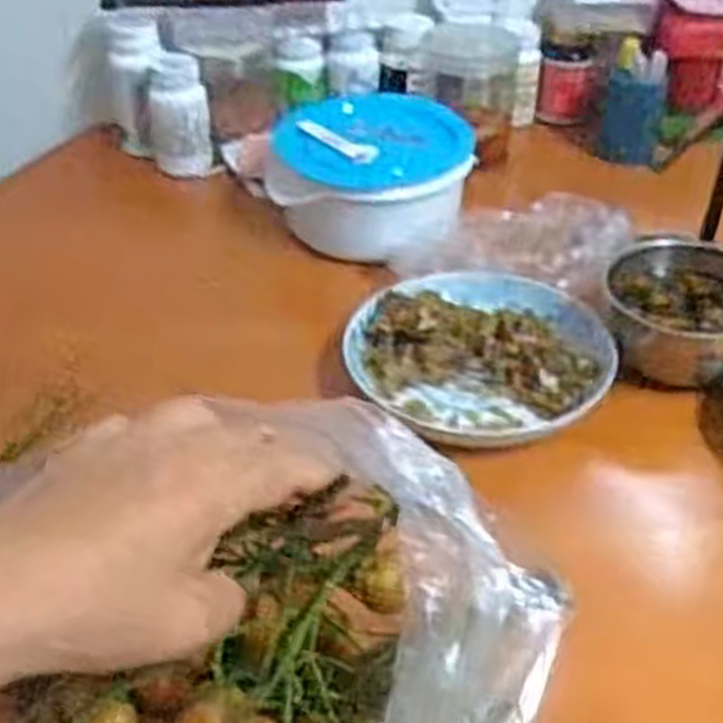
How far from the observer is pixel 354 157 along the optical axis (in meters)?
0.832

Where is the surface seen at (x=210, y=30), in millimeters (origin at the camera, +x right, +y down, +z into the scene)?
(-137, -292, 993)

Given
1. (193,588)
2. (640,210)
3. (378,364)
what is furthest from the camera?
(640,210)

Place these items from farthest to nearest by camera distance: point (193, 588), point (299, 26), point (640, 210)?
point (299, 26) → point (640, 210) → point (193, 588)

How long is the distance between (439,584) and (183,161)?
2.238 feet

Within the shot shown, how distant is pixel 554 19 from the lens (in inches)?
40.03

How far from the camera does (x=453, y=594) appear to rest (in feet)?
1.243

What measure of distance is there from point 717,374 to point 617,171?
0.968ft

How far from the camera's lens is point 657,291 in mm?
706

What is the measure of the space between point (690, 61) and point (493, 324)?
0.407 metres

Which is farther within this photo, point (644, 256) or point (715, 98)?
point (715, 98)

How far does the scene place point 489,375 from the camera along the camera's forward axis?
68.9 cm

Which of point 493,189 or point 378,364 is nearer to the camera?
point 378,364

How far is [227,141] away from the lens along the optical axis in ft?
3.224

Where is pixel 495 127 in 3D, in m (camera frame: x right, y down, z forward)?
(0.124, -0.210, 0.996)

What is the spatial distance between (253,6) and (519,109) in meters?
0.268

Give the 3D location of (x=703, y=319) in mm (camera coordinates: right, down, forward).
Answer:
(227, -25, 691)

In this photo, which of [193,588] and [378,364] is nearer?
[193,588]

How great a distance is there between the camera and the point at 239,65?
3.247ft

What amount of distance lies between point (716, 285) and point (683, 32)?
347mm

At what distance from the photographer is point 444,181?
0.842m

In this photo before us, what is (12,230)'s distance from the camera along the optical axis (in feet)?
2.606
